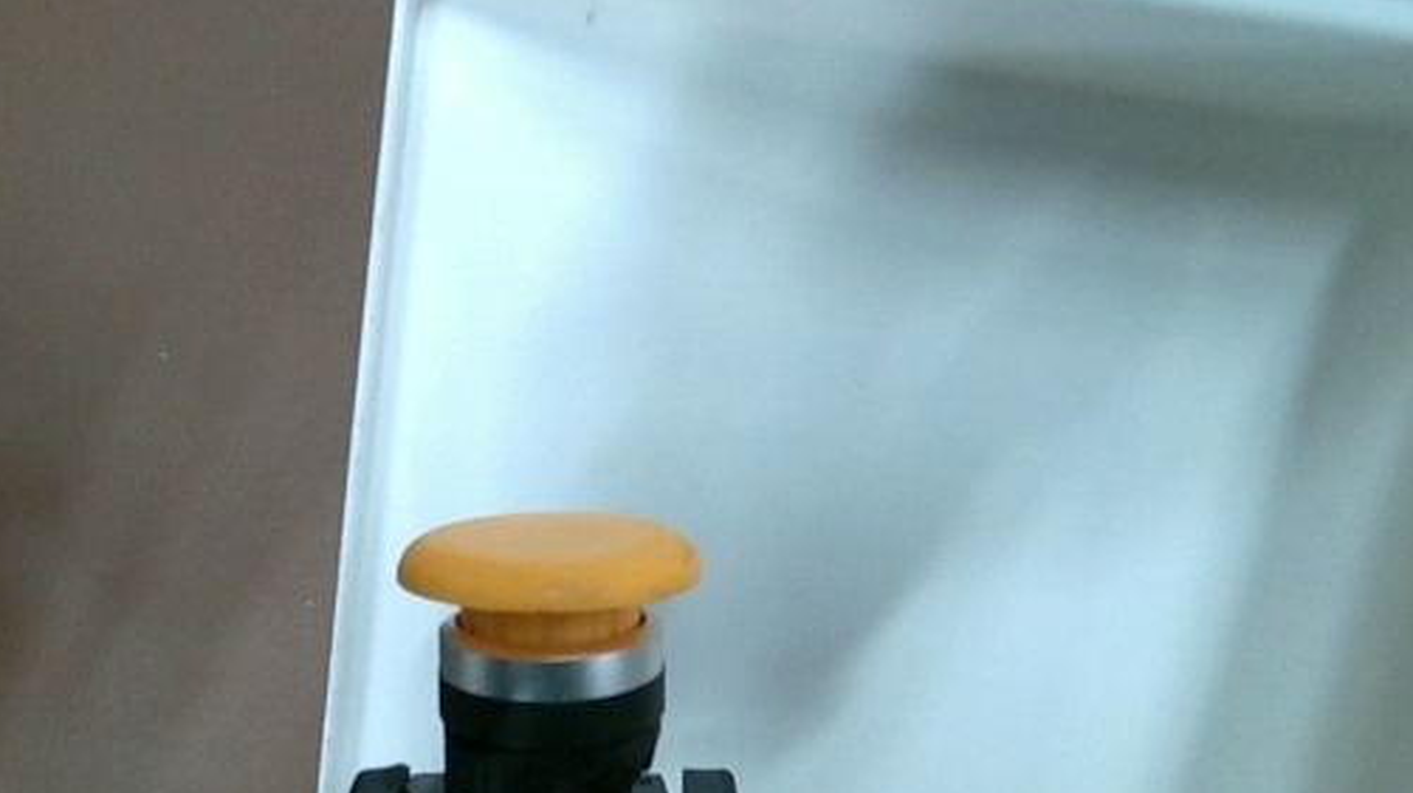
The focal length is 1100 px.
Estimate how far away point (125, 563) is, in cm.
42.4
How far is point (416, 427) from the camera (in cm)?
18.9
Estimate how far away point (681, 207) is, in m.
0.143
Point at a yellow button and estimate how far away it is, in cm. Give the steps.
Pixel: (537, 579)
Edges: (408, 588), (698, 576)
Apparent span = √((698 - 408)² + (588 - 576)²) = 290 px
Physical span ≈ 3.7 cm
Depth = focal length × physical span / apparent span = 1100 × 3.7 / 290 = 14.0 cm
